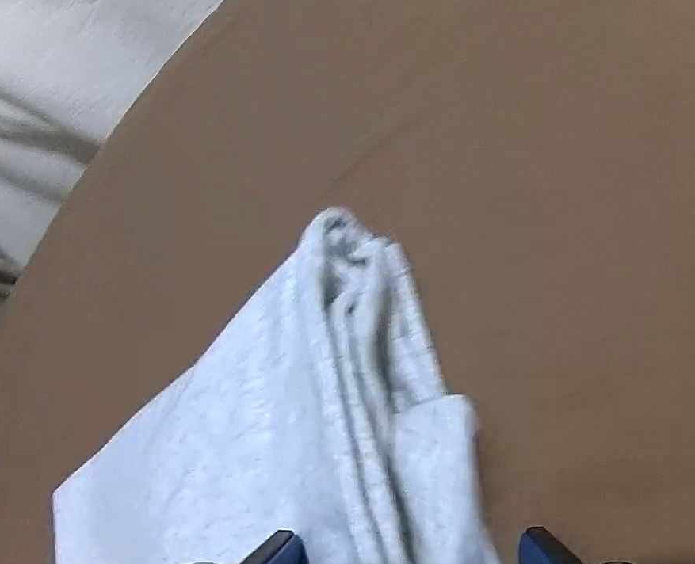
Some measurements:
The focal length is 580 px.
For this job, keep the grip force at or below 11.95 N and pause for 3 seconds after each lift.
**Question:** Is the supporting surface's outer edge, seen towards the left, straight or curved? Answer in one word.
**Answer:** Curved

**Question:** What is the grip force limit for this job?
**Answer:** 11.95 N

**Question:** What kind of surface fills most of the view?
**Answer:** A plain brown surface

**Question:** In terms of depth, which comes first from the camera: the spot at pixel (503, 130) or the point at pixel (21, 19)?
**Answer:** The spot at pixel (503, 130)

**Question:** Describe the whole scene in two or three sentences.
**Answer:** A pale, whitish piece of fabric with several folds lies on a plain brown surface with a curved edge. A light area with shadows shows in the upper left corner. Two dark gripper tips poke in at the bottom of the view.

